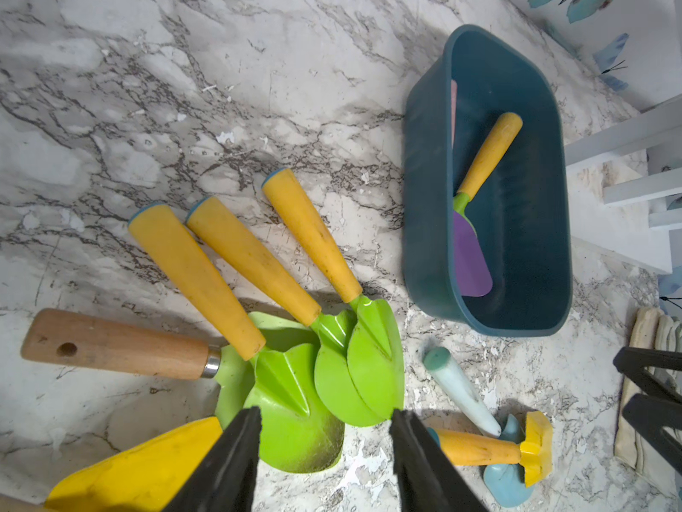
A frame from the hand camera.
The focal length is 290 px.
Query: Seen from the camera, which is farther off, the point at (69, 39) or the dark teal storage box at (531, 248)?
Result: the dark teal storage box at (531, 248)
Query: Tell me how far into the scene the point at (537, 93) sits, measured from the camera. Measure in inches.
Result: 12.1 inches
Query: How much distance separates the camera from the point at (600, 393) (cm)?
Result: 42.5 centimeters
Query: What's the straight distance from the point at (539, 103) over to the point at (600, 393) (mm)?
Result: 384 millimeters
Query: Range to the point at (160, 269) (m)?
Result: 0.175 meters
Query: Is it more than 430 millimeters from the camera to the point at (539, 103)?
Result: no
